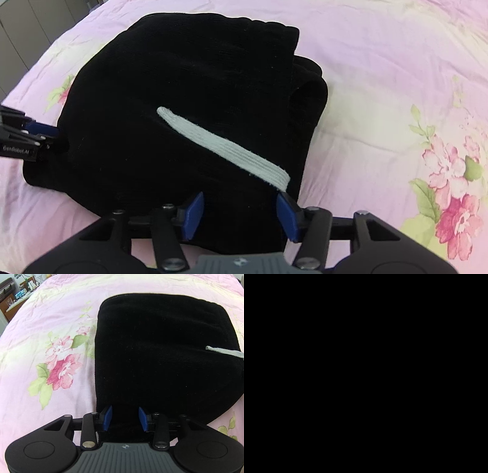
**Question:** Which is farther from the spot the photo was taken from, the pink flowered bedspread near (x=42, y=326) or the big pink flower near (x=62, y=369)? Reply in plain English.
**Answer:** The pink flowered bedspread is the farther one.

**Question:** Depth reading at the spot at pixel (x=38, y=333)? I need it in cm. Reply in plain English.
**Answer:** 28.5 cm or so.

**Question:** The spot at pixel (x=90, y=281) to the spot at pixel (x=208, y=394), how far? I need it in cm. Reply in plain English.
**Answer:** Roughly 65.4 cm in a straight line.

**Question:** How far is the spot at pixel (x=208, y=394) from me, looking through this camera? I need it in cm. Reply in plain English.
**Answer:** Close to 14.4 cm.

